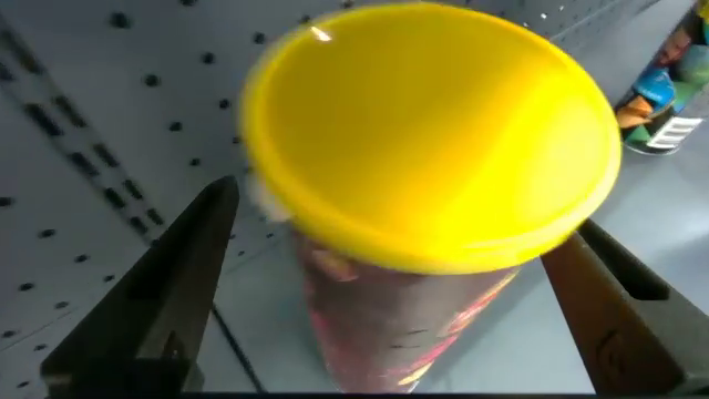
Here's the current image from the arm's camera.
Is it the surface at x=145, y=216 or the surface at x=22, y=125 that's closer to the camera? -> The surface at x=22, y=125
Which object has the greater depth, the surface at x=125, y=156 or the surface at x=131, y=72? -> The surface at x=125, y=156
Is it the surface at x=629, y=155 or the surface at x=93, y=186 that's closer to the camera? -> The surface at x=93, y=186
